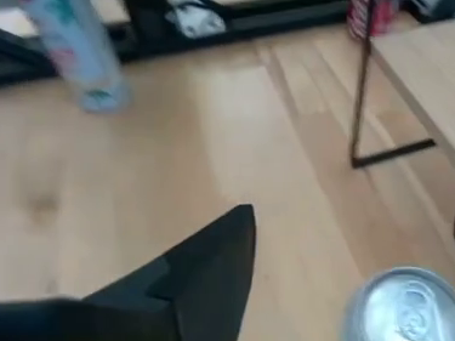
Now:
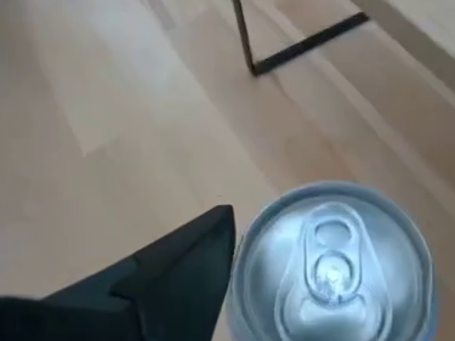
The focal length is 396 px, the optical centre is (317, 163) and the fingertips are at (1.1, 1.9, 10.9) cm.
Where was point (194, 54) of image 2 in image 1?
[310, 141]
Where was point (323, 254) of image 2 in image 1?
[408, 309]
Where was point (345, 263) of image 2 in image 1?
[420, 318]
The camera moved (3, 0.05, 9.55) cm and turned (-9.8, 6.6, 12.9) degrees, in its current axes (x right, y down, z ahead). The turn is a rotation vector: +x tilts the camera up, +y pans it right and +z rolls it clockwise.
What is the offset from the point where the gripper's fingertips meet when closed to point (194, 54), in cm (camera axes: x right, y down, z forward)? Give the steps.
Same point in image 1: (310, 141)
Lens distortion: small
With the camera's turn undone = (310, 141) rotated by (9.8, -6.6, -12.9) degrees = (251, 79)
Parallax in x = 251 - 194 = 57 px
Pixels from centre = 251 - 317 = -66 px
Depth = (focal length * move right - pixels from centre * move ahead) / parallax = (396 * 3 - (-66) * 9.55) / 57 = (1188 - (-630.3)) / 57 = 1818.3 / 57 = 31.9 cm
Right of the camera = (x - centre x) * depth / focal length = (194 - 317) * 31.9 / 396 = -9.9 cm
Down from the camera = (y - centre y) * depth / focal length = (54 - 163) * 31.9 / 396 = -8.8 cm
Offset = (right, down, depth) - fingertips = (-9.9, -8.8, 31.9) - (1.1, 1.9, 10.9) = (-11.0, -10.7, 21.0) cm
Between the fingers? no
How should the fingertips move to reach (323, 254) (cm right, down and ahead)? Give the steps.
Same point in image 1: (408, 309)
Lens distortion: small
With the camera's turn undone = (408, 309) rotated by (9.8, -6.6, -12.9) degrees = (379, 217)
Parallax in x = 379 - 323 = 56 px
Pixels from centre = 379 - 317 = 62 px
Depth = (focal length * move right - pixels from centre * move ahead) / parallax = (396 * 3 - 62 * 9.55) / 56 = (1188 - 592.1) / 56 = 595.9 / 56 = 10.6 cm
Right of the camera = (x - centre x) * depth / focal length = (323 - 317) * 10.6 / 396 = 0.2 cm
Down from the camera = (y - centre y) * depth / focal length = (254 - 163) * 10.6 / 396 = 2.4 cm
Offset = (right, down, depth) - fingertips = (0.2, 2.4, 10.6) - (1.1, 1.9, 10.9) = (-0.9, 0.5, -0.3) cm
Between the fingers? yes
